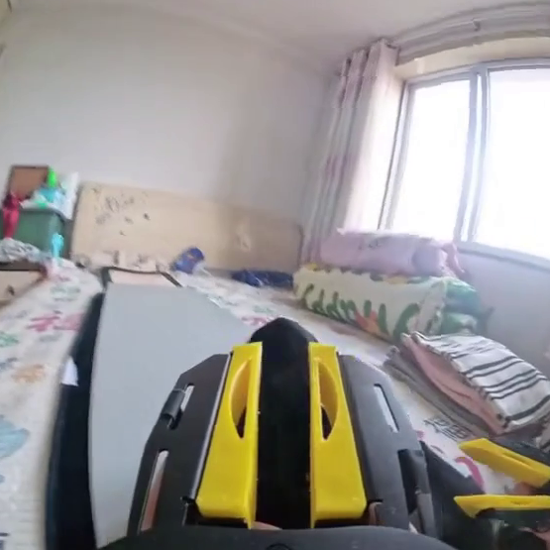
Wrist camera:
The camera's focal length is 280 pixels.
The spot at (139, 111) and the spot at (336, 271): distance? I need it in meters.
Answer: 2.691 meters
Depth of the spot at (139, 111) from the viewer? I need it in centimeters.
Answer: 264.7 centimeters
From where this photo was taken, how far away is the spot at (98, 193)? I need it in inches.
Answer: 100.6 inches
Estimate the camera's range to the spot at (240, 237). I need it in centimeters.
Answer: 329.8 centimeters
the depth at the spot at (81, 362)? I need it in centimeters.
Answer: 57.1 centimeters
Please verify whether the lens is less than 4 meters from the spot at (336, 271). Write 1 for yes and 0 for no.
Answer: 1
